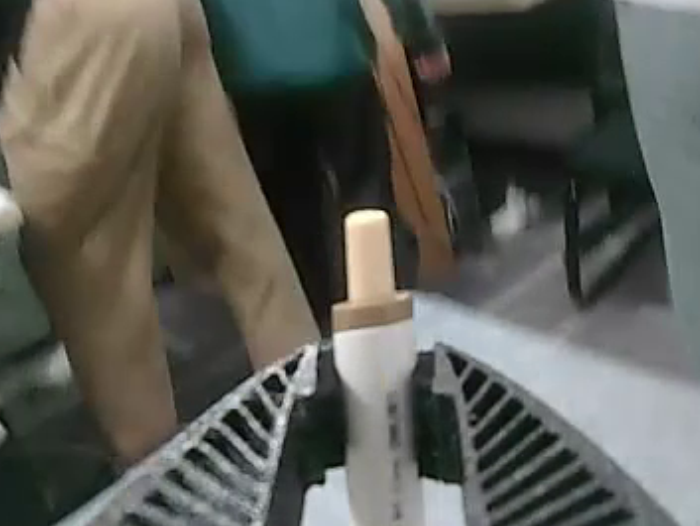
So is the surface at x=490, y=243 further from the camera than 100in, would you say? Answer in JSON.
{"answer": false}
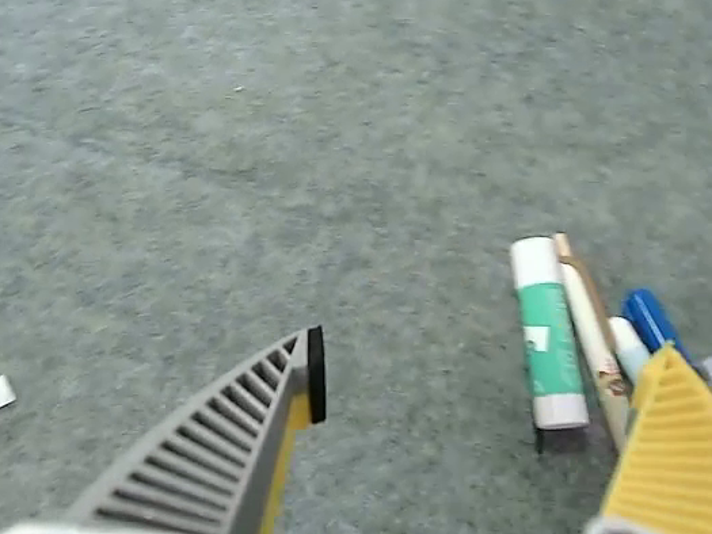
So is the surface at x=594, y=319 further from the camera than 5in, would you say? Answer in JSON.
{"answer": true}
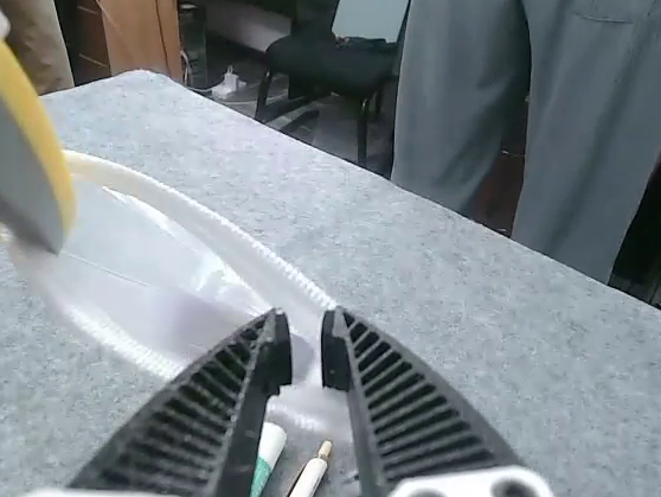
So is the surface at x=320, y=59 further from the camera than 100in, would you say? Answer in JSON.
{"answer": false}
